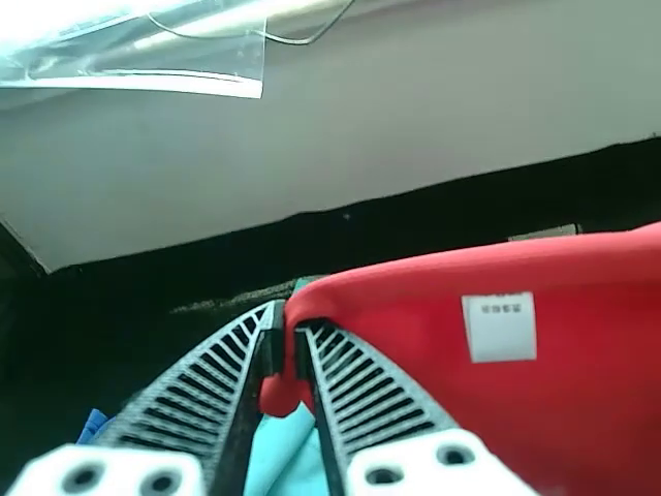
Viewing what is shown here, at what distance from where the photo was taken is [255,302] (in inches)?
22.14

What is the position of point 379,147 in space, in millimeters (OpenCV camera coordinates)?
(62, -128, 597)

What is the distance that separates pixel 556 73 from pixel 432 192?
193mm

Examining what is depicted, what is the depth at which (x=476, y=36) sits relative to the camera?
20.11 inches

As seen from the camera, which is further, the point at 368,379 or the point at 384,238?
the point at 384,238

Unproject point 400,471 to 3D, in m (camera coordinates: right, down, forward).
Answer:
(0.011, 0.036, 0.074)

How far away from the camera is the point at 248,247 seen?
62.3cm

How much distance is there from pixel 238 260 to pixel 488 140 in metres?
0.356

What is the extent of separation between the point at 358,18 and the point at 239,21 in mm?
127

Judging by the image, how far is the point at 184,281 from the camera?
0.619m

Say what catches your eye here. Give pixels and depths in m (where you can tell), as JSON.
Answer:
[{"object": "wall", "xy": [362, 135], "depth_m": 0.589}, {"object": "plastic sheet", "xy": [135, 57]}]

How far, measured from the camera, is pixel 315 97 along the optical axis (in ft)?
1.842

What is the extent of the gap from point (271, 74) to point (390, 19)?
14.8cm

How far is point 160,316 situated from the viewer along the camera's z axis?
59.4cm

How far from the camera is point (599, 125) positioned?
1.894 feet

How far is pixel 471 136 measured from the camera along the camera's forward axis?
23.16 inches

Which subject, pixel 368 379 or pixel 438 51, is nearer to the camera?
pixel 368 379
